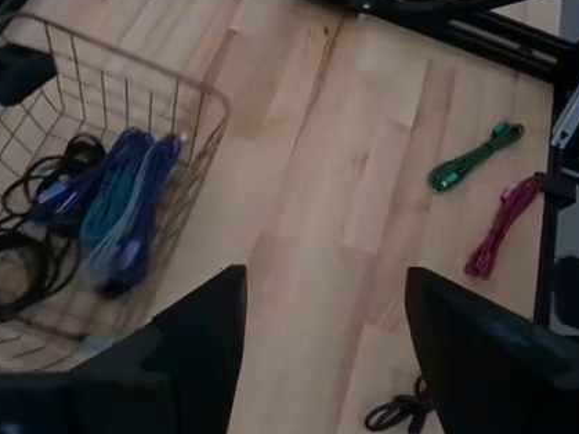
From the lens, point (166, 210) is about 503mm away.
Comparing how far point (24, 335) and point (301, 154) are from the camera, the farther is point (301, 154).
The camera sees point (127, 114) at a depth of 537mm.
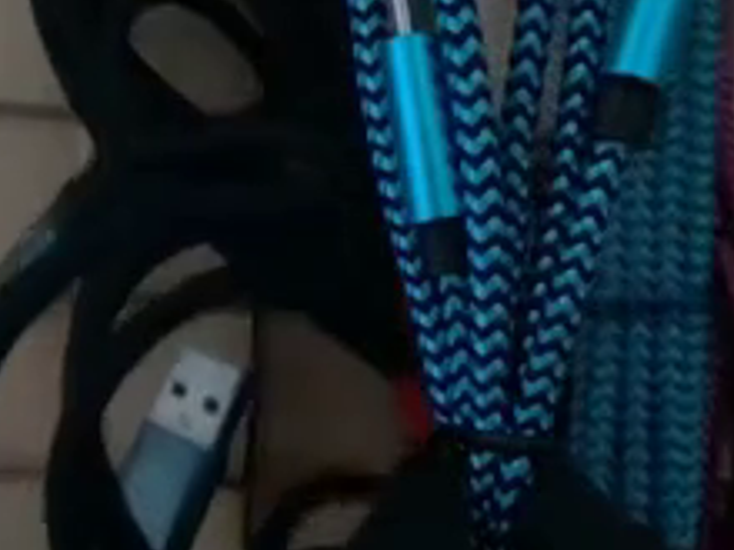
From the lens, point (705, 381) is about 128mm away.
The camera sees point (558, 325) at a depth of 102mm.
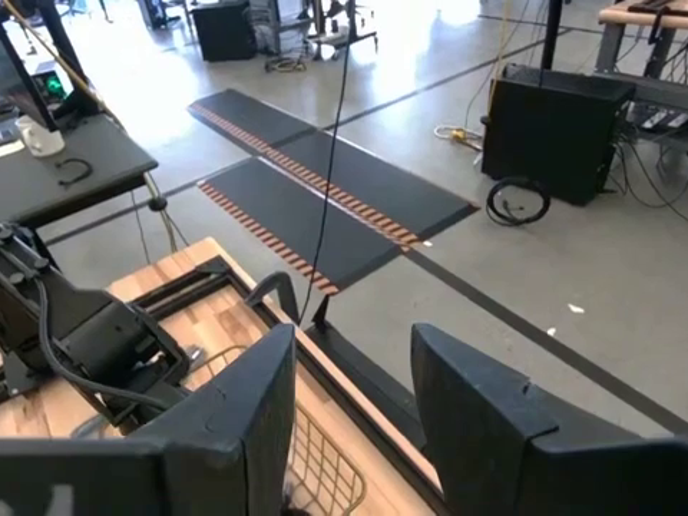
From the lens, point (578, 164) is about 2450mm away.
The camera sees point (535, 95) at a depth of 2371mm.
